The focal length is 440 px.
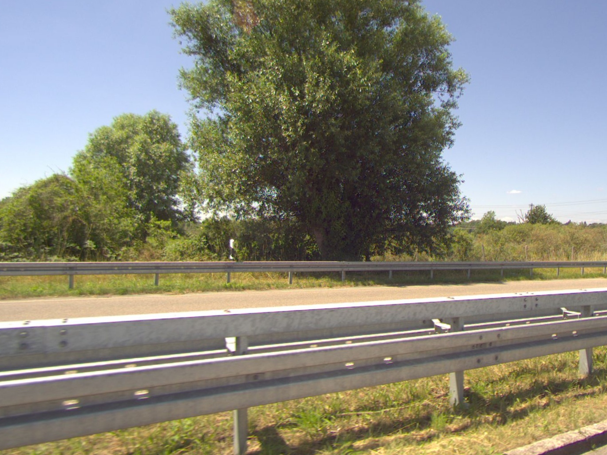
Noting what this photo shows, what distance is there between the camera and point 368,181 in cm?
1850

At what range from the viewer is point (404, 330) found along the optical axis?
3.94 meters

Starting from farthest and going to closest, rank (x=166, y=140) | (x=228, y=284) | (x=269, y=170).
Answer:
1. (x=166, y=140)
2. (x=269, y=170)
3. (x=228, y=284)

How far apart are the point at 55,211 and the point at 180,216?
16.9 metres

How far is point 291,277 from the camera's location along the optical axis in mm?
14470

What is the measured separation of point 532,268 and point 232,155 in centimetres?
1534

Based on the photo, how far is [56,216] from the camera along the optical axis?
16685 mm

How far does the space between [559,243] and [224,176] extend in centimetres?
2967

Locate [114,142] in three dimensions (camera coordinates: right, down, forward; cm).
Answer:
(-1264, -550, 3108)

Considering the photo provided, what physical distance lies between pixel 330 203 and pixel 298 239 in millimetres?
2057

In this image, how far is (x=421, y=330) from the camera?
4.02 meters

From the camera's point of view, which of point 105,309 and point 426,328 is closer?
point 426,328

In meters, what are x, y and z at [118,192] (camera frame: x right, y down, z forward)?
(-7.85, -1.41, 19.60)

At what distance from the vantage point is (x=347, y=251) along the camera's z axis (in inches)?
750

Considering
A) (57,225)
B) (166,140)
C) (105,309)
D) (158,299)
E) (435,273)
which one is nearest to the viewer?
(105,309)

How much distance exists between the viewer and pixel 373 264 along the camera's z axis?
15.4 metres

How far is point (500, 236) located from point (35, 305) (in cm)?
3291

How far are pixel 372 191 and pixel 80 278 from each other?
10.7 m

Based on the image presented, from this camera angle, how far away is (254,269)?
1521 centimetres

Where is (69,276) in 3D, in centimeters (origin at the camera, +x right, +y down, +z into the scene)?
(-654, 134, 1297)

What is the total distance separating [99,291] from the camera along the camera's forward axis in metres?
11.3

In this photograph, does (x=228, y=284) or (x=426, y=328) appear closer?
(x=426, y=328)
